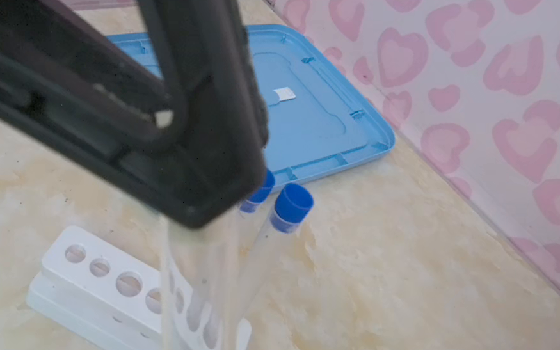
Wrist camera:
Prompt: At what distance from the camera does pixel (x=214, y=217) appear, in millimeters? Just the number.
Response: 64

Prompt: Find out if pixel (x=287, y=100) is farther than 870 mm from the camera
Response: No.

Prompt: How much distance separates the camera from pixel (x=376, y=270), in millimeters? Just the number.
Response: 427

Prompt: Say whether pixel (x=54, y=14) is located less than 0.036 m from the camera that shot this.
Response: No.

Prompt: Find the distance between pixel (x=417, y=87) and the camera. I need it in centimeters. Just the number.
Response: 60.3

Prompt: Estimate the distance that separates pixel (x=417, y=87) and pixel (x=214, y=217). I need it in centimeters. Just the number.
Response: 57.9

